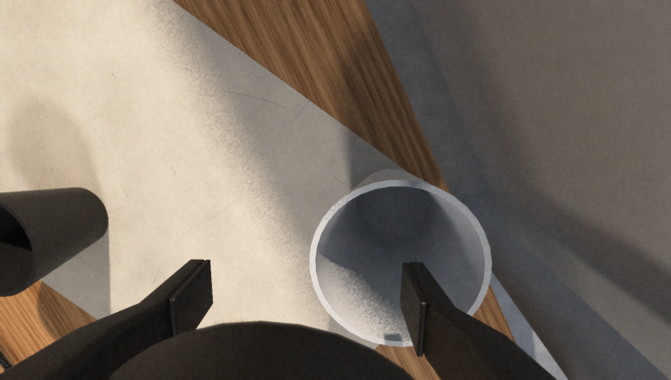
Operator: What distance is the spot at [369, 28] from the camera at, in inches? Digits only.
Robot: 9.7
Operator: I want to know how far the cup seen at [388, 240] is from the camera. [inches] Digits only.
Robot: 10.8
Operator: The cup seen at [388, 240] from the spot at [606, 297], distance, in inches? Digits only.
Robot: 23.5
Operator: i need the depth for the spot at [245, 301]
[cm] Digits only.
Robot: 30.7
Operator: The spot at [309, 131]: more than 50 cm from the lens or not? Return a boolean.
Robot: False
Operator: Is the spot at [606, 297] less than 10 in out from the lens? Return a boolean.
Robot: False
